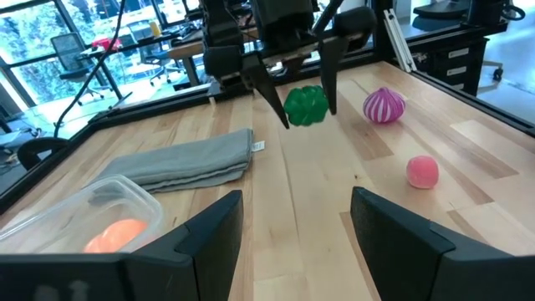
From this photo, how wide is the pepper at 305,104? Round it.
Approx. 5 centimeters

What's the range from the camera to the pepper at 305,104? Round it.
Approx. 29 centimeters

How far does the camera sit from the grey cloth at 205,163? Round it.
Approx. 39 centimeters

